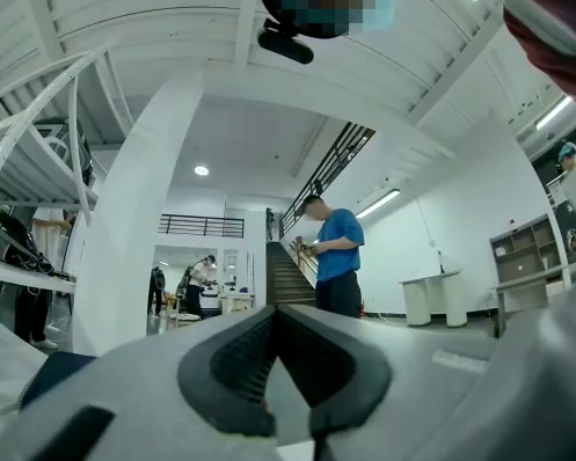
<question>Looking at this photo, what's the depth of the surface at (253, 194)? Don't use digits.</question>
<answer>Six hundred fifty-seven centimetres</answer>
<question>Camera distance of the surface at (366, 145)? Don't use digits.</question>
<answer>Two hundred forty-six centimetres</answer>
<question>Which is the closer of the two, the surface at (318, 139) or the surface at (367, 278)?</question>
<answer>The surface at (367, 278)</answer>
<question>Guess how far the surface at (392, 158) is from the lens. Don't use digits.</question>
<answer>Two hundred thirty-six centimetres</answer>
